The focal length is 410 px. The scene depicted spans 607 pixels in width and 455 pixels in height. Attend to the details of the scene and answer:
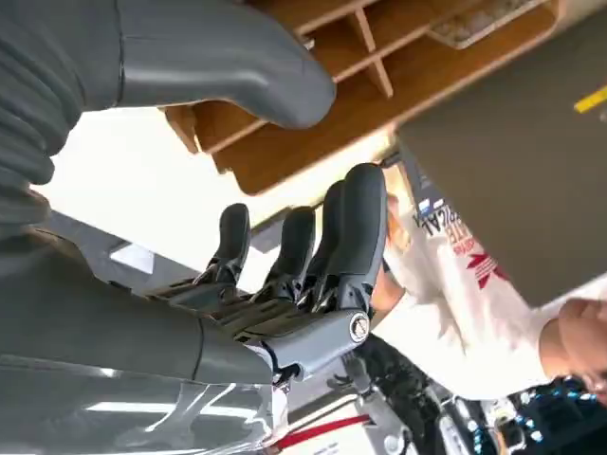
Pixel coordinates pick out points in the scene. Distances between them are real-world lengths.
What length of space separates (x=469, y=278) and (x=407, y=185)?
1.380 feet

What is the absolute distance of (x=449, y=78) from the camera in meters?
0.218

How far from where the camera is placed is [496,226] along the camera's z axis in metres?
0.327

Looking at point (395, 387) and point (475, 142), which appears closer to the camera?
point (475, 142)

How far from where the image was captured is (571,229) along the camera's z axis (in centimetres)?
29.7

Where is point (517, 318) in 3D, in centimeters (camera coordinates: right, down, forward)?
(44.8, 19.2, 82.6)

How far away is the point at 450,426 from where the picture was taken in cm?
190.4

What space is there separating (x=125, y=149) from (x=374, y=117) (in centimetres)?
21.7

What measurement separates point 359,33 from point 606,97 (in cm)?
28.5

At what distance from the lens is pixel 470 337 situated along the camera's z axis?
2.726ft

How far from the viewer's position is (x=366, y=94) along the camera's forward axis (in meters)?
0.232

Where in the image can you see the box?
(574,161)

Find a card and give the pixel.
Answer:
[484, 17]

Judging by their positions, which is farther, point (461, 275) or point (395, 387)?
point (395, 387)

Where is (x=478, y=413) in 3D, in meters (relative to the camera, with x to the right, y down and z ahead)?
(1.764, 1.881, 3.984)

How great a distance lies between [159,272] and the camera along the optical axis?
172.5 centimetres

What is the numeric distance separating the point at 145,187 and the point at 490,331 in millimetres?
736

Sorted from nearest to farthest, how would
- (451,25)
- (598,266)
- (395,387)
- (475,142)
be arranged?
(451,25) → (598,266) → (475,142) → (395,387)

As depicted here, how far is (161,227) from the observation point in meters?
0.448
